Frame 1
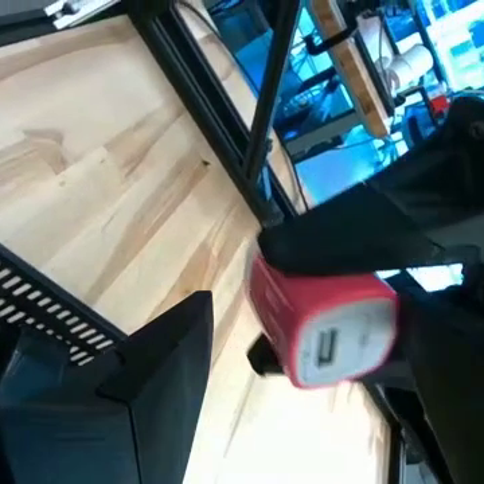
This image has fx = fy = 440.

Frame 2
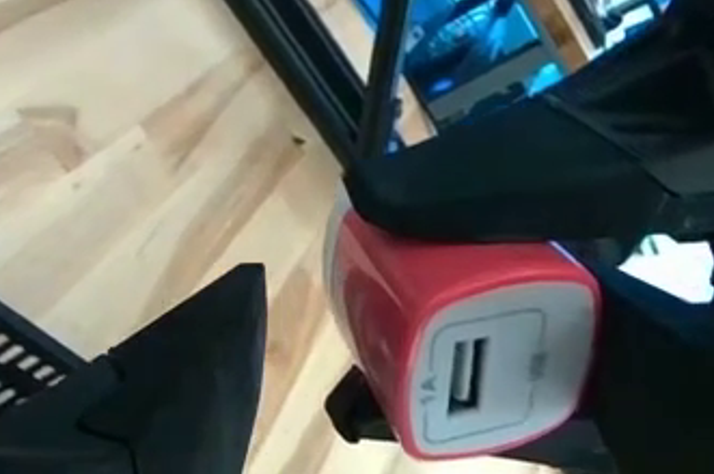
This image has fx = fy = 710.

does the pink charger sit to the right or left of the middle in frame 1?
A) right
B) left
A)
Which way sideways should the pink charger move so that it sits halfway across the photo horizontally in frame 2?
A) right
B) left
B)
